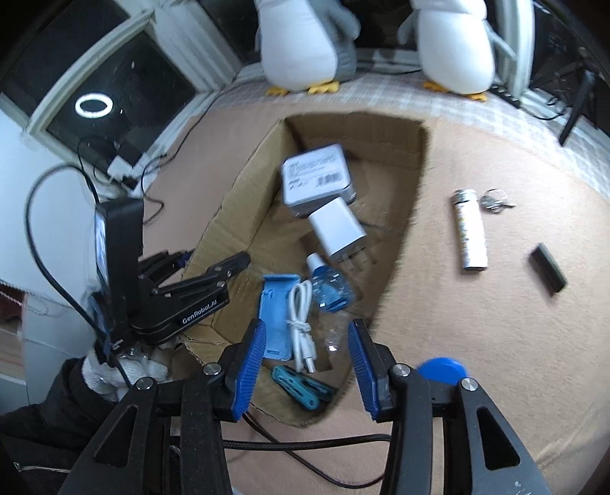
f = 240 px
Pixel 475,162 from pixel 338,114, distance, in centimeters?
about 16.4 cm
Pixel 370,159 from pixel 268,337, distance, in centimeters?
about 21.1 cm
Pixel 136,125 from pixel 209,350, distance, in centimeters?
about 61.0 cm
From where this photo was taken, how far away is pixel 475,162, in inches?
about 7.8 in
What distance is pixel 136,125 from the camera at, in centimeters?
about 41.2 cm
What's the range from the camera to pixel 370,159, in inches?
about 9.2 in
